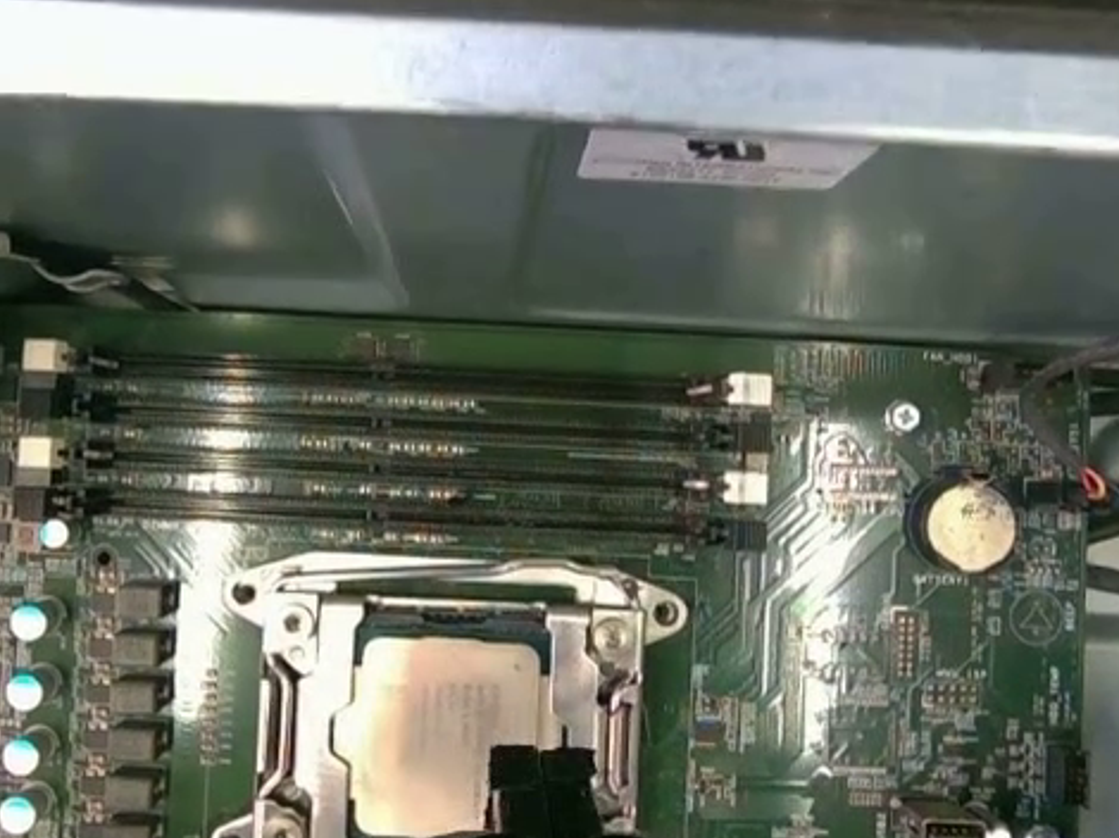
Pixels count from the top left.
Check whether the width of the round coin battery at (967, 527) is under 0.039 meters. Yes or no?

yes

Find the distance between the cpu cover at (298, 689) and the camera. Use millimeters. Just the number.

205

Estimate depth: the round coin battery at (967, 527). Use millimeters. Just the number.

208

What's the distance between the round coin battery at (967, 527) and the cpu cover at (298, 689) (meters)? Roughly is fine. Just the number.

0.15

